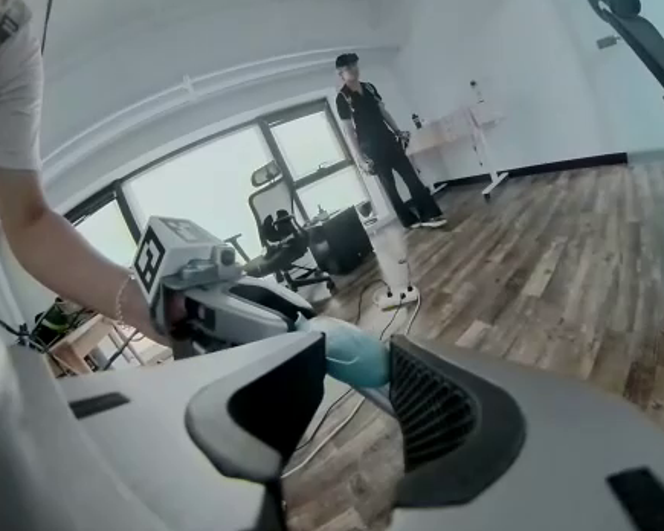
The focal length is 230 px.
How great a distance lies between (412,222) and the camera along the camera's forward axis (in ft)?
7.545

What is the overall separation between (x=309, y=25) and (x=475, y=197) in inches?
114.33

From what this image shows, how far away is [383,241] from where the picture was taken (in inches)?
92.01

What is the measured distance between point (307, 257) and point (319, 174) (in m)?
1.180

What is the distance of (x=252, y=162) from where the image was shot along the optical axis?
8.275 feet

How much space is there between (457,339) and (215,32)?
3389 mm

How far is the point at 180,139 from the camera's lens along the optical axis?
1.936 metres

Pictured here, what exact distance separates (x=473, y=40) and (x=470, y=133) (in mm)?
1101

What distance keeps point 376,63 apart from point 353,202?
6.611ft

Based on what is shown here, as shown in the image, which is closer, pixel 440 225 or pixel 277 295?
pixel 277 295

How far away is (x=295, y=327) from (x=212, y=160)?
285.1 cm

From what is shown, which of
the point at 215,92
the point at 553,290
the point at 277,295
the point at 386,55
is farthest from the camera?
the point at 386,55

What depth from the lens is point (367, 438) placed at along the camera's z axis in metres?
0.732

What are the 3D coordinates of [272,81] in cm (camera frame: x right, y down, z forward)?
(-72.9, -202.4, 206.3)

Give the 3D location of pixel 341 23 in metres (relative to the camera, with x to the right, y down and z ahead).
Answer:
(0.031, -3.101, 1.997)

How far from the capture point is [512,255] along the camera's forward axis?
1107mm

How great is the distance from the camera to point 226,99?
6.395ft

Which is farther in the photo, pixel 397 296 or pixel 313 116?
pixel 313 116

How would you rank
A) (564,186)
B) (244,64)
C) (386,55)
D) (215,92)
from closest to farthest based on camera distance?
(564,186), (244,64), (215,92), (386,55)

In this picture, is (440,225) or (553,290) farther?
(440,225)

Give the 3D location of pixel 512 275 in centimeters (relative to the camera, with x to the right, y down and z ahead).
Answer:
(92.1, 8.4, 99.1)

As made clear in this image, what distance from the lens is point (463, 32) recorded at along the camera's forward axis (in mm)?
1394

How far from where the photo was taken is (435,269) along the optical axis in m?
1.429
